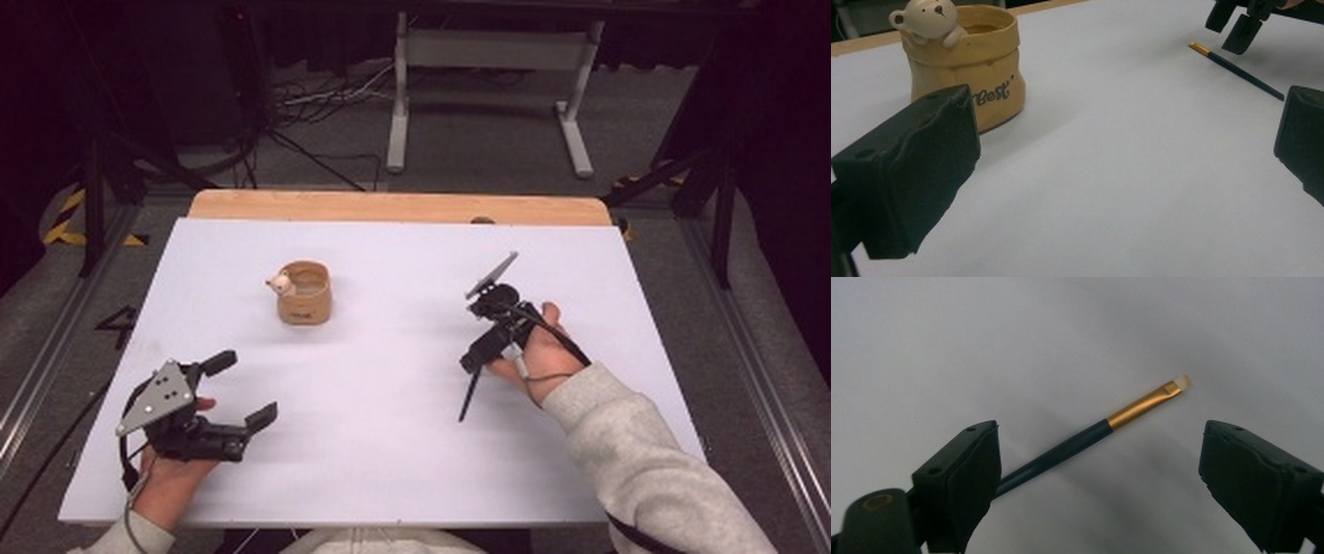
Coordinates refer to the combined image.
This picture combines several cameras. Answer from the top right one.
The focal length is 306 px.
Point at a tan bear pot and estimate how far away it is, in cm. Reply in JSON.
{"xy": [962, 59], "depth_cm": 19.4}
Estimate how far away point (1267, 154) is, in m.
0.233
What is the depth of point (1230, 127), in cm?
26.0
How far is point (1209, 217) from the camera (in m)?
0.180
